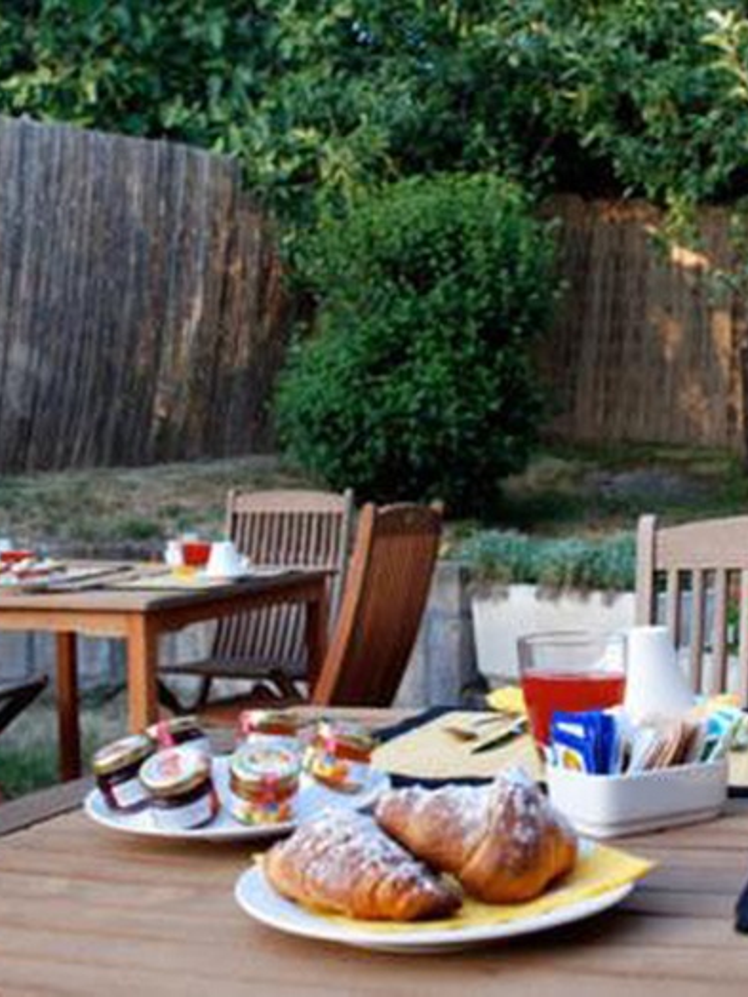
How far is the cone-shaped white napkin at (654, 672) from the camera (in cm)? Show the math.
Endpoints: (655, 625), (655, 718)
Actual size ≈ 8.6 cm
Size in pixels = 718 − 625 = 93 px
Focal length ≈ 1720 px
Distance = focal length × actual size / size in pixels = 1720 × 8.6 / 93 = 159.1 cm
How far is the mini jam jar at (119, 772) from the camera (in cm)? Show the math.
Endpoints: (123, 736), (122, 811)
Actual size ≈ 6.2 cm
Size in pixels = √((123 − 122)² + (811 − 736)²) = 75 px
Distance = focal length × actual size / size in pixels = 1720 × 6.2 / 75 = 142.2 cm
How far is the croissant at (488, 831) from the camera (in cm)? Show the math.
Endpoints: (393, 839), (565, 818)
Actual size ≈ 11.6 cm
Size in pixels = √((565 − 393)² + (839 − 818)²) = 173 px
Distance = focal length × actual size / size in pixels = 1720 × 11.6 / 173 = 115.3 cm
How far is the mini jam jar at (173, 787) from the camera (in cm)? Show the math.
Endpoints: (178, 745), (178, 828)
Actual size ≈ 6.7 cm
Size in pixels = 828 − 745 = 83 px
Distance = focal length × actual size / size in pixels = 1720 × 6.7 / 83 = 138.8 cm
